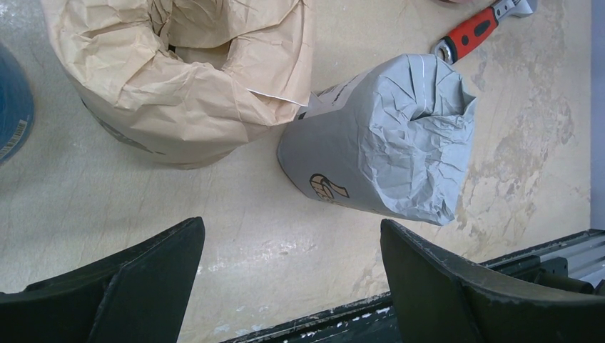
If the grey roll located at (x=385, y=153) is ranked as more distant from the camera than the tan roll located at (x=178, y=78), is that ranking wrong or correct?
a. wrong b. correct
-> b
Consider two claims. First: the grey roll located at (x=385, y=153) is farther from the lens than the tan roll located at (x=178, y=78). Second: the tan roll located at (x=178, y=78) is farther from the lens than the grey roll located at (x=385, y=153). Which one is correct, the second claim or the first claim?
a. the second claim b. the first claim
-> b
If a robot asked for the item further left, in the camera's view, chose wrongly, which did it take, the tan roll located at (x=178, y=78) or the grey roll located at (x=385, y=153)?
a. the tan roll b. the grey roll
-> b
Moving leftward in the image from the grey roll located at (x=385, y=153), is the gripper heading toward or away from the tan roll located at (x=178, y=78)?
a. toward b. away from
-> a
